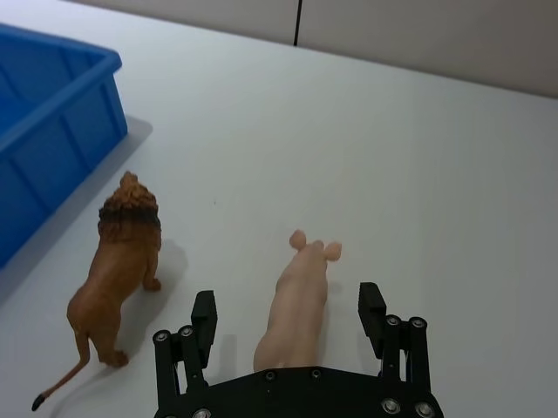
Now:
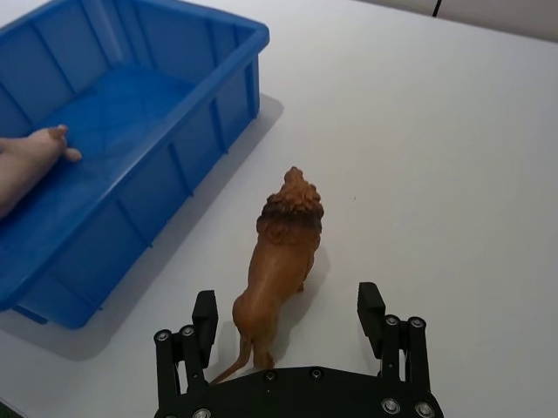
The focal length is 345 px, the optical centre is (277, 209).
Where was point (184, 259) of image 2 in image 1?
[40, 275]
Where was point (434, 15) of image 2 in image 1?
[295, 44]
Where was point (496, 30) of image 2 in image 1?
[346, 56]
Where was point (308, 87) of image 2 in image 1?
[178, 108]
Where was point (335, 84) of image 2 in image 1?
[204, 104]
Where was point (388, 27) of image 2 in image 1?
[255, 54]
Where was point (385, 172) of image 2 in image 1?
[245, 178]
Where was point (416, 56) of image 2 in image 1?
[278, 78]
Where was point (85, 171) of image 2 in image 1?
out of view
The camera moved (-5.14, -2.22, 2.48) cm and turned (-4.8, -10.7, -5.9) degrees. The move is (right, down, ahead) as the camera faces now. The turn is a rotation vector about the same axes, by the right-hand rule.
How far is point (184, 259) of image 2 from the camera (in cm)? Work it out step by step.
Match in image 1: (40, 275)
Lens distortion: small
Corrected for the turn = (40, 275) rotated by (4.8, 10.7, 5.9) degrees = (123, 222)
Parallax in x = 123 − 184 = -61 px
Pixels from centre = 123 − 277 = -154 px
Depth = (focal length × move right − pixels from centre × move ahead) ÷ parallax = (345 × (-5.14) − (-154) × 2.48) ÷ (-61) = (-1773.3 − (-381.92)) ÷ (-61) = -1391.38 ÷ (-61) = 22.8 cm
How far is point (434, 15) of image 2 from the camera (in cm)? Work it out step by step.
Match in image 1: (295, 44)
Lens distortion: small
Corrected for the turn = (295, 44) rotated by (4.8, 10.7, 5.9) degrees = (383, 7)
Parallax in x = 383 − 434 = -51 px
Pixels from centre = 383 − 277 = 106 px
Depth = (focal length × move right − pixels from centre × move ahead) ÷ parallax = (345 × (-5.14) − 106 × 2.48) ÷ (-51) = (-1773.3 − 262.88) ÷ (-51) = -2036.18 ÷ (-51) = 39.9 cm
